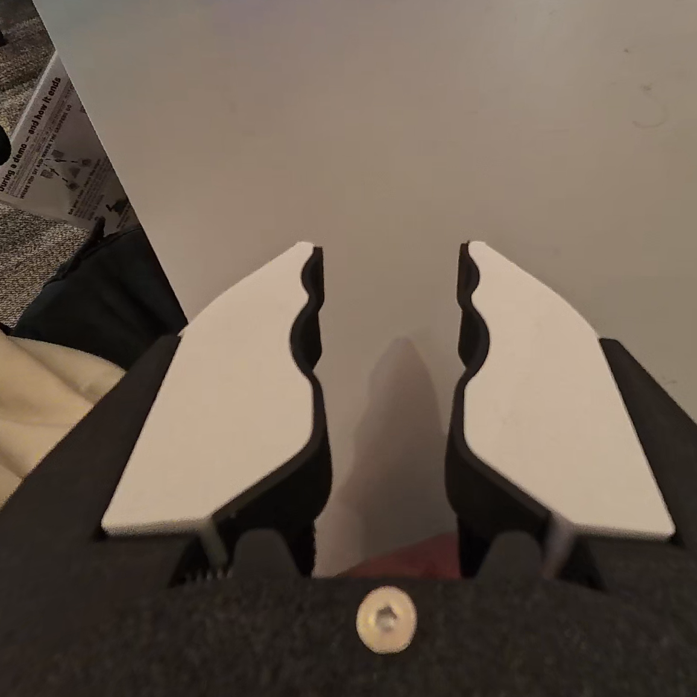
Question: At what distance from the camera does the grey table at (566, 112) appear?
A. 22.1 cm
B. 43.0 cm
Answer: A.

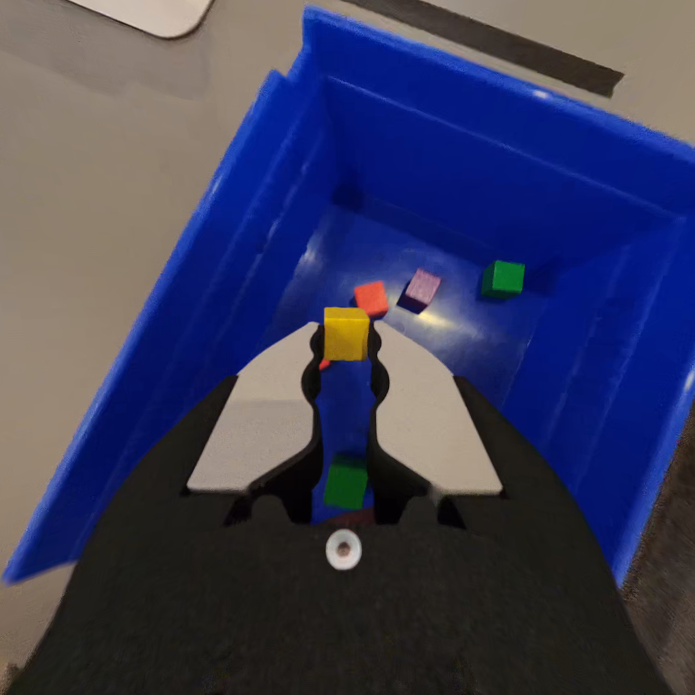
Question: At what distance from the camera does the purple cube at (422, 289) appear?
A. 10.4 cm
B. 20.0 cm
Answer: B.

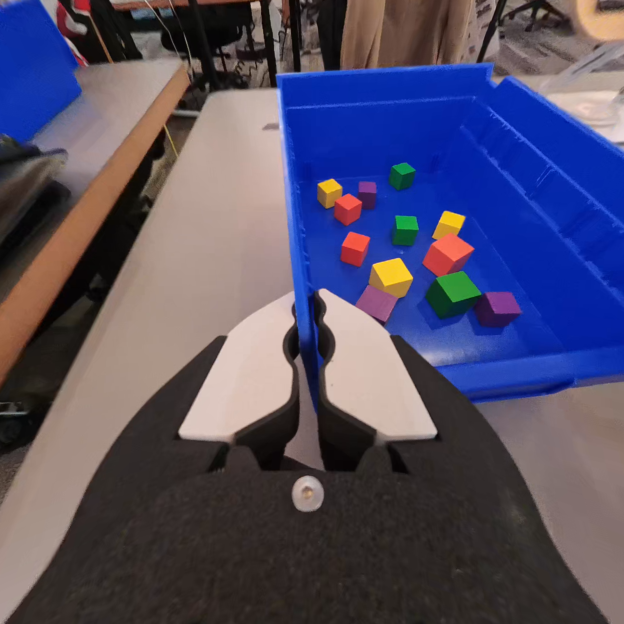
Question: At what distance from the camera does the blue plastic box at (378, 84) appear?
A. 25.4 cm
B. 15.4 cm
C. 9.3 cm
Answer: A.

